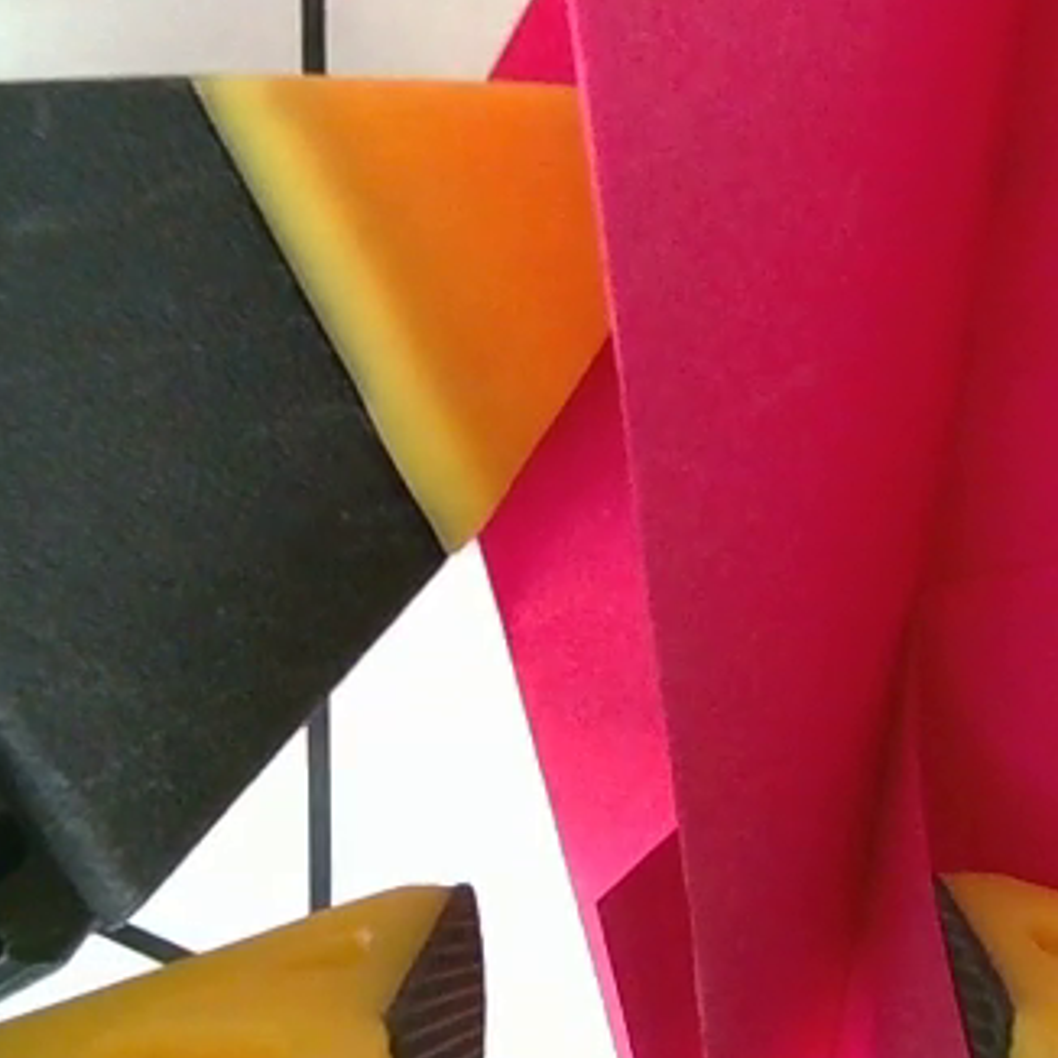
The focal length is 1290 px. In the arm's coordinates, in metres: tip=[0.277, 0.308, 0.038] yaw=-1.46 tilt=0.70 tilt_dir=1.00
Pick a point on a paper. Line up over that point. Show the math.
Paper: at (1030, 264)
Going straight down, the gripper lands at: (863, 835)
Offset right in the image: about 0.018 m
Offset up in the image: about 0.049 m
Image right, in the arm's axes = (cos(yaw), sin(yaw)) = (cos(-1.46), sin(-1.46)) = (0.111, -0.994)
Image up, in the arm's axes = (-sin(yaw), cos(yaw)) = (0.994, 0.111)
Move = offset right * image right + offset up * image up = 0.018 * (0.111, -0.994) + 0.049 * (0.994, 0.111) = (0.051, -0.012) m
New position = tip + move = (0.277, 0.308) + (0.051, -0.012) = (0.328, 0.296) m
Length of the move = sqrt(0.051^2 + (-0.012)^2) = 0.052 m
Lined up already (within 0.02 m)? 0.052 >= 0.02, so no
